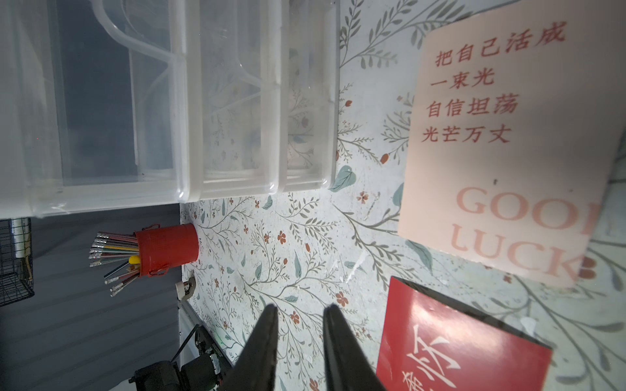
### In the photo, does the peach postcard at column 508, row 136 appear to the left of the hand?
no

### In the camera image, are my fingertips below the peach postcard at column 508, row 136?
Yes.

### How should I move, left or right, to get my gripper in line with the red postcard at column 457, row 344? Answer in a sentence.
With the gripper as reference, the red postcard at column 457, row 344 sits to the right.

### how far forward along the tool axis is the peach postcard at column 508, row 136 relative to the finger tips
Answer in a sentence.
Looking down the gripper's axis, the fingertips are behind the peach postcard at column 508, row 136 by 0.069 meters.

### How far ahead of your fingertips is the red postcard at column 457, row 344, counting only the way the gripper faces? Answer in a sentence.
The remaining forward travel before the fingers are even with the red postcard at column 457, row 344 is 0.031 meters.

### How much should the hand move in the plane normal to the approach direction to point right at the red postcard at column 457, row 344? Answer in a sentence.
The alignment correction needed for the red postcard at column 457, row 344 in the gripper's frame is 0.107 meters right and 0.070 meters down.

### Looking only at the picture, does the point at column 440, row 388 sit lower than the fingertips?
Yes.

